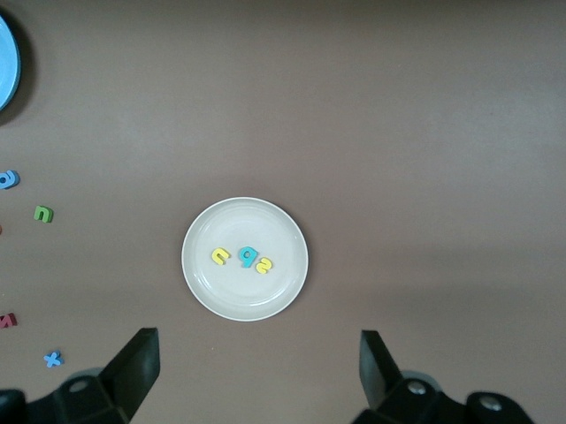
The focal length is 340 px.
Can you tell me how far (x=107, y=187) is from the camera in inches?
21.93

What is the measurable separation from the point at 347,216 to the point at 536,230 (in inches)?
11.87

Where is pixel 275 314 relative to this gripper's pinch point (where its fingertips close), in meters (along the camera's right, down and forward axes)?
(-0.005, 0.109, 0.406)

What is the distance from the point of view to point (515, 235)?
21.29 inches

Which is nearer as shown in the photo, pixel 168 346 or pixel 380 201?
pixel 380 201

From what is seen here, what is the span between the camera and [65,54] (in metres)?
0.537

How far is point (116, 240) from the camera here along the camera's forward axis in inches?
22.29

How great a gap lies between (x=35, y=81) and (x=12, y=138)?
0.328 feet

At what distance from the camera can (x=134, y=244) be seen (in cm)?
56.6

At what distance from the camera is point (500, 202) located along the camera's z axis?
53.6 cm

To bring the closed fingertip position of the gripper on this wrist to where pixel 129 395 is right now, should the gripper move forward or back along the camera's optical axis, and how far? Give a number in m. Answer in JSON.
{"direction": "back", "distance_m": 0.043}

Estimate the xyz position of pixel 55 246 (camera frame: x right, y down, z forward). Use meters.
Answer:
(-0.387, 0.056, 0.571)

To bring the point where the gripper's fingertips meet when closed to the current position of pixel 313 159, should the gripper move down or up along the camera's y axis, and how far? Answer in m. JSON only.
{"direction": "up", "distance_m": 0.145}

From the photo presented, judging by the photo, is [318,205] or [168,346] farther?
[168,346]

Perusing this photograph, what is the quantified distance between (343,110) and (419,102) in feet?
0.385

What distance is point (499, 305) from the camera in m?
0.553

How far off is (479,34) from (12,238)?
2.685 feet

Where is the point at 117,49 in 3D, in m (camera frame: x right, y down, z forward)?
(-0.264, -0.258, 0.533)

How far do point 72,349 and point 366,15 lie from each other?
73.3cm

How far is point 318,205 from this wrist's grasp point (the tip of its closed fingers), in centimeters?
39.6

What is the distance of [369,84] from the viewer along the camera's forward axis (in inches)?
20.65

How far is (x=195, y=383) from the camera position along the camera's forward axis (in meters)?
0.589

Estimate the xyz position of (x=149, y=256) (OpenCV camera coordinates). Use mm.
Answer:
(-226, 72, 567)

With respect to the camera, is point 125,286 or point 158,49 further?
point 125,286

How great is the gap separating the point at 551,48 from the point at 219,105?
1.669 ft
